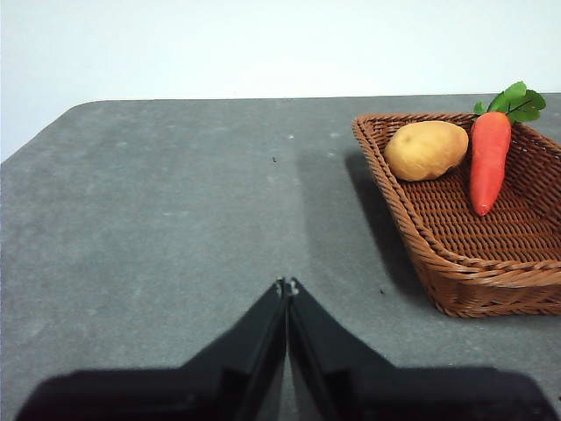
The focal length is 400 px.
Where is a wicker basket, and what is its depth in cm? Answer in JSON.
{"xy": [492, 265], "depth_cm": 23.2}
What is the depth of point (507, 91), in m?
0.44
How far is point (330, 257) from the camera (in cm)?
34.3
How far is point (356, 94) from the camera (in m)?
0.77
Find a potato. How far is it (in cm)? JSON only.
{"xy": [423, 149], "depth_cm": 40.5}
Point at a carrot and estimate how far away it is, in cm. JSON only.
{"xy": [492, 127], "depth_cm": 42.3}
